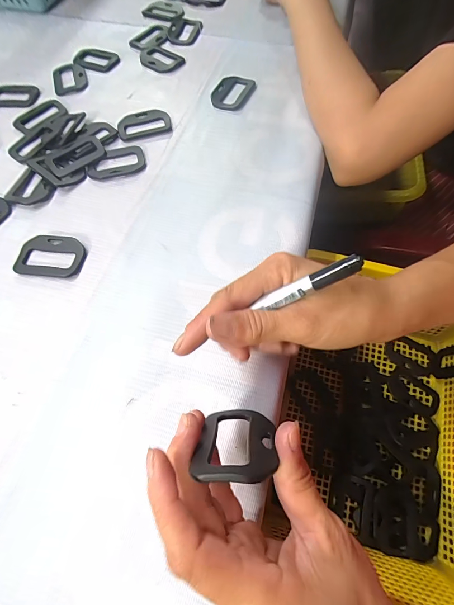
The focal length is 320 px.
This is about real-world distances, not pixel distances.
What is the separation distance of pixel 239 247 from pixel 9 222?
0.749 feet

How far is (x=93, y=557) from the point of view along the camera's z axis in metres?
0.190

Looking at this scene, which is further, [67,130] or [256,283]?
[67,130]

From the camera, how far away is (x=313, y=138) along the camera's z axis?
34.8cm

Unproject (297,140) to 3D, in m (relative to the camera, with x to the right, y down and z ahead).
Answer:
(0.078, -0.180, 0.349)

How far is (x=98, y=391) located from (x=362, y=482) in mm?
298

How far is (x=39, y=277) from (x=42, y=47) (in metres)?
0.399

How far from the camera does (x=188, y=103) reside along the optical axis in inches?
15.27

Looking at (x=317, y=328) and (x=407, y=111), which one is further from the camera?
(x=407, y=111)

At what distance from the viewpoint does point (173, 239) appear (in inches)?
11.65

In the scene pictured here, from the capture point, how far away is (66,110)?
38.2 cm

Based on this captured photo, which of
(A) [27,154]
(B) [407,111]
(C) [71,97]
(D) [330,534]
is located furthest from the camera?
(C) [71,97]

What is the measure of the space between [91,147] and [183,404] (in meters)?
0.293

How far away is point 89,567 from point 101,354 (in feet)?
0.435

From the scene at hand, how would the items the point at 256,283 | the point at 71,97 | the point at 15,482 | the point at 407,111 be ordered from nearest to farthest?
the point at 256,283
the point at 15,482
the point at 407,111
the point at 71,97

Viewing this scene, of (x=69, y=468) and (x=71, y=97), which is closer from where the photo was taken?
(x=69, y=468)

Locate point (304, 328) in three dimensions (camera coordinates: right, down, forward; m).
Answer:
(0.043, 0.014, 0.173)

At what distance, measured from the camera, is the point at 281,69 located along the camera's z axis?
0.404 metres

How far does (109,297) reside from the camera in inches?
10.67

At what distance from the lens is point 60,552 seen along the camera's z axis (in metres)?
0.192

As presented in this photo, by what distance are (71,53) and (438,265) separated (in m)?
0.543

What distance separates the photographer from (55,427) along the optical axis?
0.744 feet

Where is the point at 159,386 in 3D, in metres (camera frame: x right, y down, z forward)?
(-0.050, 0.063, 0.236)
